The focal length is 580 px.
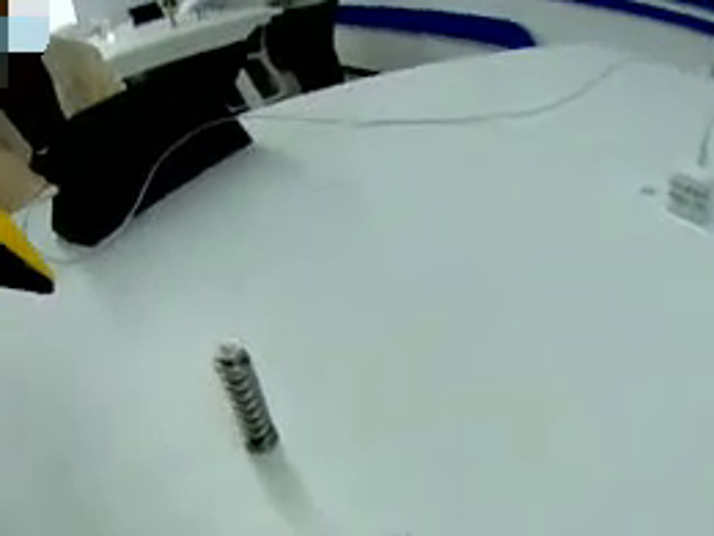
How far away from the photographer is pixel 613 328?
30.7cm

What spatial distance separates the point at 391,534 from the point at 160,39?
1997 millimetres

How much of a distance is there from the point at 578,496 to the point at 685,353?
12.4 centimetres

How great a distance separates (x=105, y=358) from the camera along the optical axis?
0.337 m

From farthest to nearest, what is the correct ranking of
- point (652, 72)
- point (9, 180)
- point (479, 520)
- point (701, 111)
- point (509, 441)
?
point (652, 72) > point (9, 180) > point (701, 111) > point (509, 441) > point (479, 520)

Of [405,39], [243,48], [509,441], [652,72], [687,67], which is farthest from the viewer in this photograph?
[405,39]

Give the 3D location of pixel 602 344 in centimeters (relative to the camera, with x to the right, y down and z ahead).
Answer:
(13.4, 3.6, 29.5)

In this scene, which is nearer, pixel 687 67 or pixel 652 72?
pixel 652 72

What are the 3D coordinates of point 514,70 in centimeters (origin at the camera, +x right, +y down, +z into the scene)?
(23.1, -31.1, 82.3)

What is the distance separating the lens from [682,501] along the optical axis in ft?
0.678

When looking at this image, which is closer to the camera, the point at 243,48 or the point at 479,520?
the point at 479,520

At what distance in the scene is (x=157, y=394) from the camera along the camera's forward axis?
0.987 ft

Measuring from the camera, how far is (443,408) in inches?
10.54

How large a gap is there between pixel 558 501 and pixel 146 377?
0.232 metres

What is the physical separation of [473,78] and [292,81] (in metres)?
1.809

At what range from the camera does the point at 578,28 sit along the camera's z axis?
231.7cm

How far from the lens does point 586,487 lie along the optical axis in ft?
0.719

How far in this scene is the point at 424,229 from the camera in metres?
0.416

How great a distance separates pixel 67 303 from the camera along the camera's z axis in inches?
16.00

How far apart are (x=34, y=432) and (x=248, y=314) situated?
14.9 centimetres

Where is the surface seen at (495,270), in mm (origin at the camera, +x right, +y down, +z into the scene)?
(88, -1, 364)

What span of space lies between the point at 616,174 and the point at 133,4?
4376 millimetres

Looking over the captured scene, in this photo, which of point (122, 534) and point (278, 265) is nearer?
point (122, 534)
